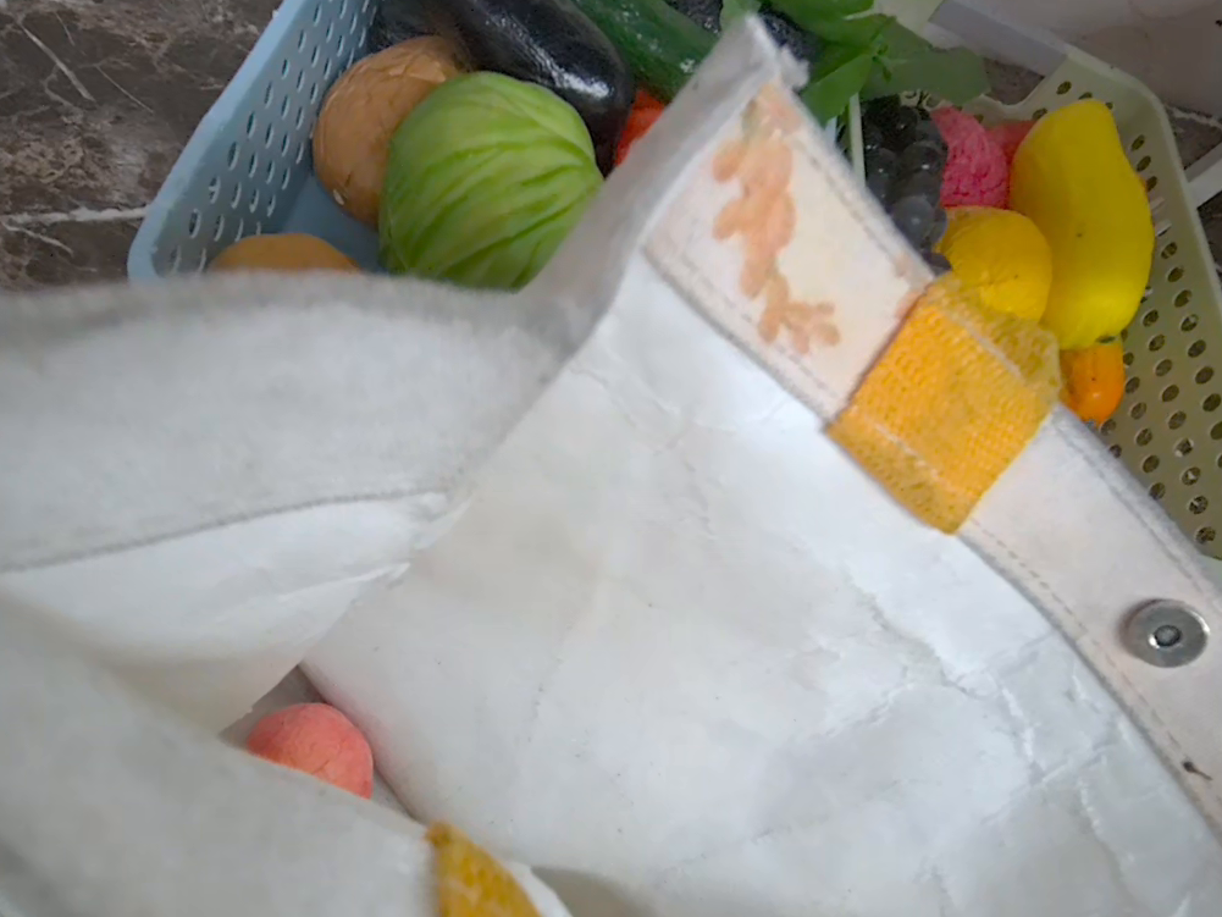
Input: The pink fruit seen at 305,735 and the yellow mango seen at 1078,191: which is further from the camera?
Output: The yellow mango.
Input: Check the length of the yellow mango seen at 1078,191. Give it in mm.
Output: 111 mm.
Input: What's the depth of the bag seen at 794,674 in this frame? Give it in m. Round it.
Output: 0.22 m.
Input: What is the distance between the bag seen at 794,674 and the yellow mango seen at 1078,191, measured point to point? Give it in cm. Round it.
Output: 33 cm.
